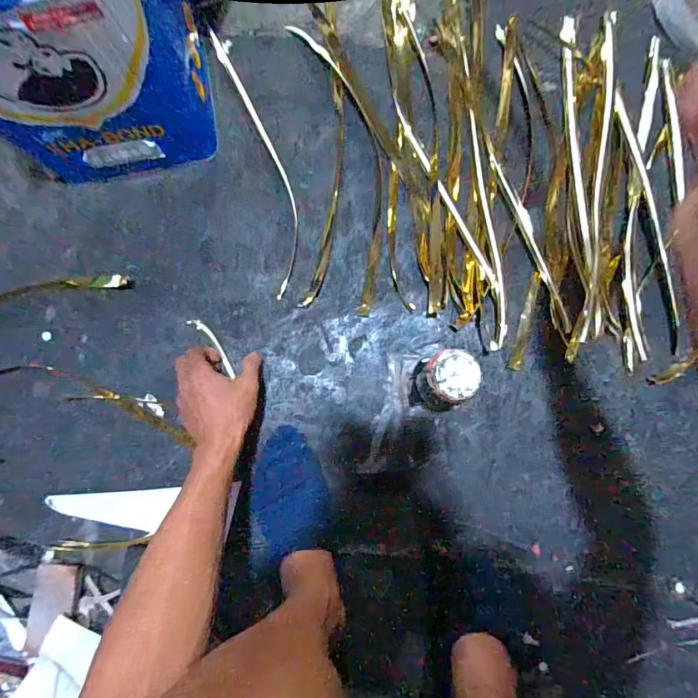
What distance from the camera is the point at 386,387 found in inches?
20.87

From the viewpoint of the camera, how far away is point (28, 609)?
0.503m

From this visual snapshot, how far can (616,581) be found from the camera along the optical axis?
19.28 inches

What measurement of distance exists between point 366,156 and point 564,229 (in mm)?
288

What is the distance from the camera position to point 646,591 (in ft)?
1.583

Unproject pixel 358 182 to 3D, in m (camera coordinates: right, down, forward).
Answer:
(0.014, -0.235, 0.553)

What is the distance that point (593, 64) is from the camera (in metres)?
0.542

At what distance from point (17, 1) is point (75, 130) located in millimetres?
161

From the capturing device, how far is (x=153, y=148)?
507 mm

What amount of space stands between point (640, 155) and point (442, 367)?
0.428m

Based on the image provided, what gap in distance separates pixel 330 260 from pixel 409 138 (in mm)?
202

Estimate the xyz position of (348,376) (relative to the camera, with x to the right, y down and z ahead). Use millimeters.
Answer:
(-1, 37, 532)

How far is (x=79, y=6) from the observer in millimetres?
339

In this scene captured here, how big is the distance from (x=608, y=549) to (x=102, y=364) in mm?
708

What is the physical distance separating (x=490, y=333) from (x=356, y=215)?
0.247m

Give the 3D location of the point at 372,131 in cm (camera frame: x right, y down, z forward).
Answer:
(3.3, -30.4, 55.1)

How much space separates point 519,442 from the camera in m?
0.521

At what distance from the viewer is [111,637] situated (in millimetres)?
293
